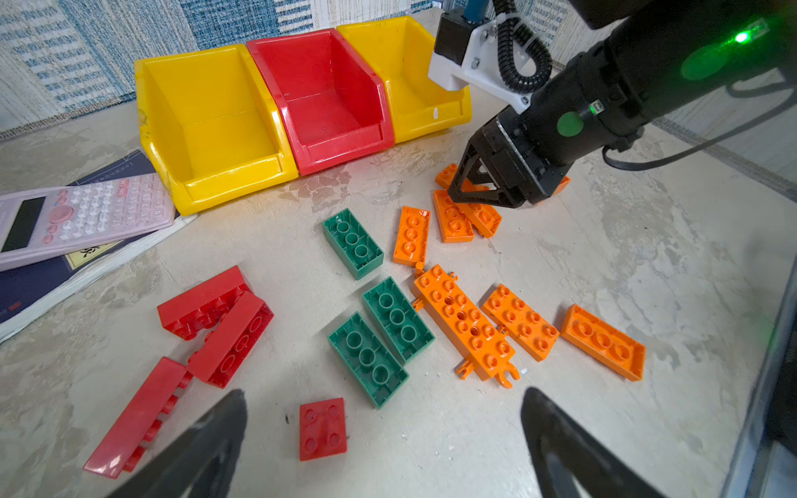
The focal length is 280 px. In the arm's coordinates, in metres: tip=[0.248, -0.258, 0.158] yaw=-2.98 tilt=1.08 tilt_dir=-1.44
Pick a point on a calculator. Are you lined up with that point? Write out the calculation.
Calculator: pixel (59, 220)
Going straight down, the gripper lands at: (370, 428)
Gap right in the image ≈ -0.292 m
Gap up in the image ≈ 0.153 m
Image right, in the arm's axes = (cos(yaw), sin(yaw)) = (cos(-2.98), sin(-2.98)) = (-0.987, -0.161)
Image up, in the arm's axes = (-sin(yaw), cos(yaw)) = (0.161, -0.987)
Move = gap right × image right + gap up × image up = -0.292 × (-0.987, -0.161) + 0.153 × (0.161, -0.987) = (0.313, -0.104) m
Goal = tip + move = (0.248, -0.258) + (0.313, -0.104) = (0.561, -0.362) m
Length of the move = √(0.313² + (-0.104)²) = 0.330 m
Lined up (within 0.02 m)? 0.330 ≥ 0.02, so no
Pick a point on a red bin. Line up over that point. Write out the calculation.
Red bin: pixel (325, 87)
Going straight down, the gripper lands at: (370, 428)
Gap right in the image ≈ -0.076 m
Gap up in the image ≈ 0.415 m
Image right, in the arm's axes = (cos(yaw), sin(yaw)) = (cos(-2.98), sin(-2.98)) = (-0.987, -0.161)
Image up, in the arm's axes = (-sin(yaw), cos(yaw)) = (0.161, -0.987)
Move = gap right × image right + gap up × image up = -0.076 × (-0.987, -0.161) + 0.415 × (0.161, -0.987) = (0.142, -0.397) m
Goal = tip + move = (0.248, -0.258) + (0.142, -0.397) = (0.390, -0.655) m
Length of the move = √(0.142² + (-0.397)²) = 0.422 m
Already lined up (within 0.02 m)? 0.422 ≥ 0.02, so no
